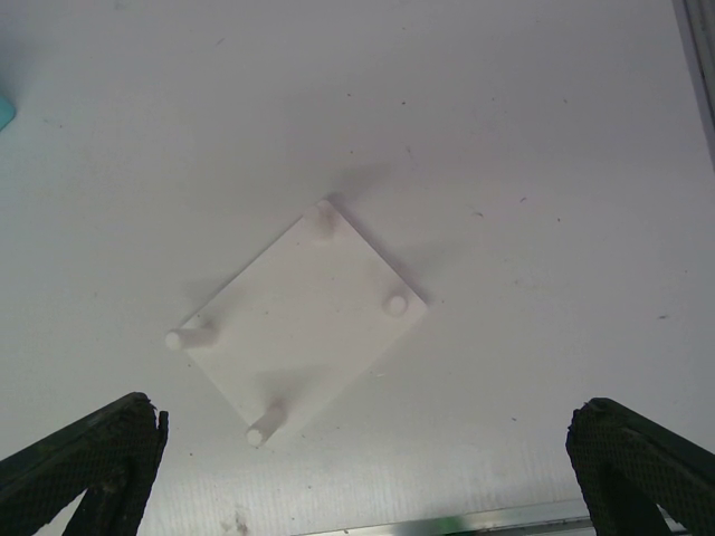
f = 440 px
Give the depth of the spot at pixel (170, 299) relative to the camera. Use centimeters. A rough figure will do. Leave out the unit.
=> 35
For the log: distance between the spot at pixel (298, 87) and the spot at pixel (232, 122) (centimeters)? A rough figure will do. Leave out the unit.
=> 6
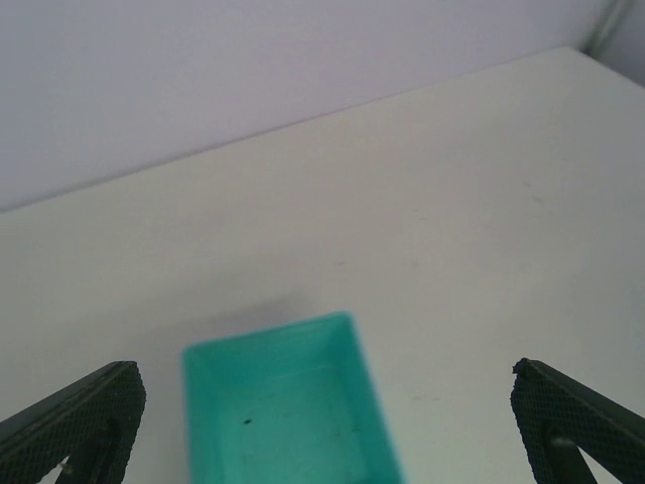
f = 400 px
Give the depth of the spot at pixel (239, 340) relative to the camera. Use centimeters. A rough figure will do. Leave out the unit.
=> 25
For the log: distance between the spot at pixel (183, 246) and the spot at pixel (355, 348) (centimeters)? A rough figure will do. Leave out the unit.
=> 20
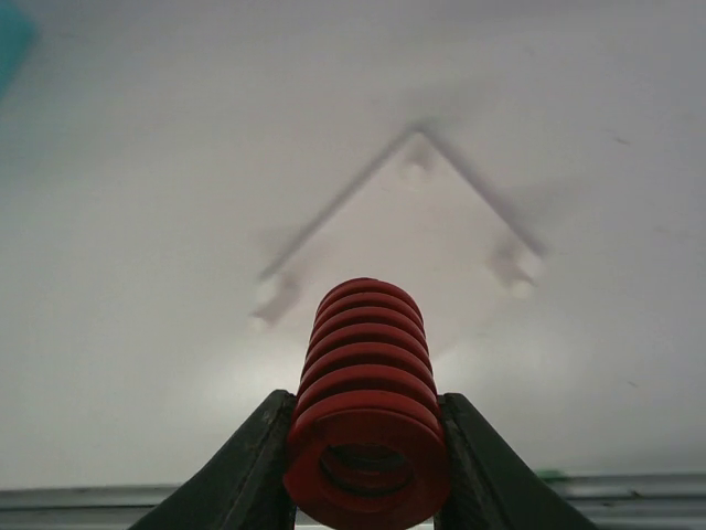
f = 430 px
Give the depth of the spot at pixel (32, 109) relative to the camera. Use centimeters. A rough figure will do. Leave out the unit.
=> 32
For the log: distance between the spot at pixel (261, 72) and the spot at pixel (621, 282) (centimeters)? A rough figure will do. Leave out the unit.
=> 27
